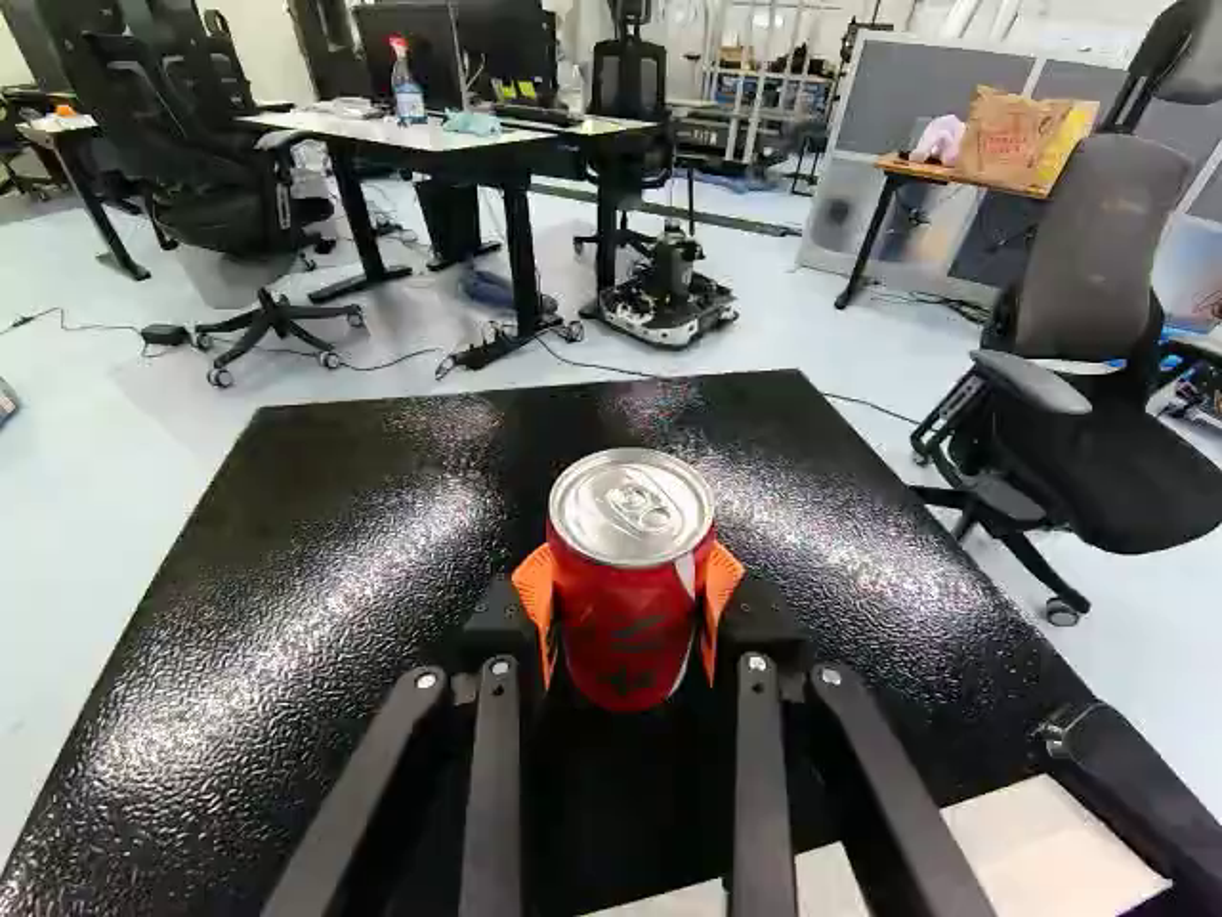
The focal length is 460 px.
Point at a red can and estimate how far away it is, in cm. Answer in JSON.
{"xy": [631, 511], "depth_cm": 16.8}
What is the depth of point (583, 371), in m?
1.957
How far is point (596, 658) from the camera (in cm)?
17.6
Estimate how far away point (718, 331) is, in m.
2.347
